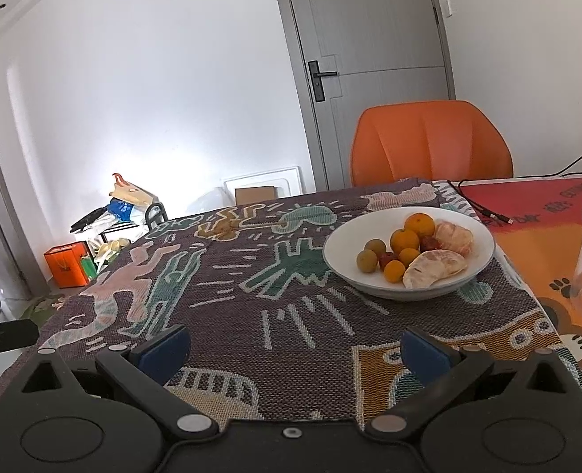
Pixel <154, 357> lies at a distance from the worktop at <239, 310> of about 0.29 meters.
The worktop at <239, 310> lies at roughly 0.38 meters from the camera.
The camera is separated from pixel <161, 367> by 0.10 meters.
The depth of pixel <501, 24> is 0.88 meters.
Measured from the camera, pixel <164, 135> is 1.91 meters away.
